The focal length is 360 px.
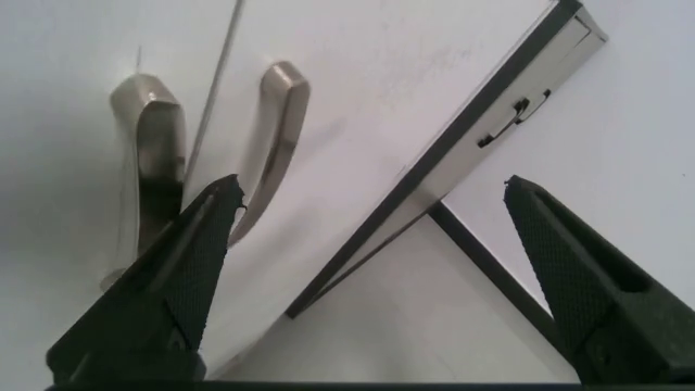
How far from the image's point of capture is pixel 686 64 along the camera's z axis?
0.643 m
